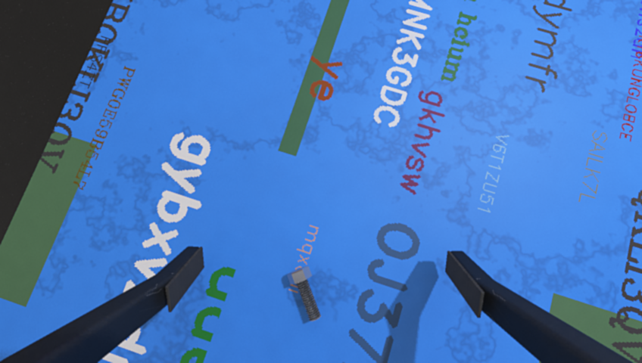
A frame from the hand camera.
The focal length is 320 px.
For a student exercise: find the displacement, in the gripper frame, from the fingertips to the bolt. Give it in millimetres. left 8 mm, then down 16 mm, then forward 0 mm
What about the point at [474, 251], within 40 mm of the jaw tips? no
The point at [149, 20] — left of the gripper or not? yes
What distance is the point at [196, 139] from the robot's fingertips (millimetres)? roughly 89 mm
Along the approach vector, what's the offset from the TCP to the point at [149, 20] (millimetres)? roughly 60 mm
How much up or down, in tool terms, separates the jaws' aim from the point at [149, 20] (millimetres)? up 111 mm
